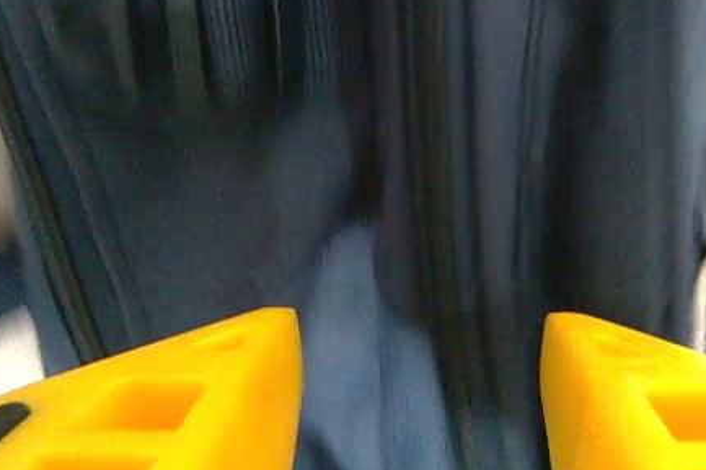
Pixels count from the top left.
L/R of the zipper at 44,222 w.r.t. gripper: left
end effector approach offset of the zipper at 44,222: 1.3 inches
